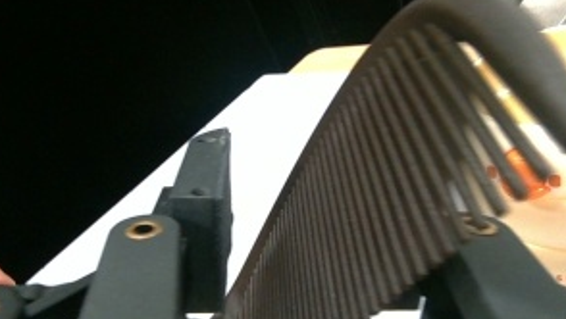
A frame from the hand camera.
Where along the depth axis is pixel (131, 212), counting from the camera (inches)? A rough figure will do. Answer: Around 17 inches
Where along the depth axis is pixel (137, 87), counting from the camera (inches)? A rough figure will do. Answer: Around 46 inches
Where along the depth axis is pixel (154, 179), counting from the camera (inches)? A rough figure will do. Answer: Around 19 inches
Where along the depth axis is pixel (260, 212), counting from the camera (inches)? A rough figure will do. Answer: Around 14 inches
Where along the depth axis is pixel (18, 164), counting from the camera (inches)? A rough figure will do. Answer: Around 40 inches
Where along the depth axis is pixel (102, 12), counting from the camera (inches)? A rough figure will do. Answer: Around 42 inches
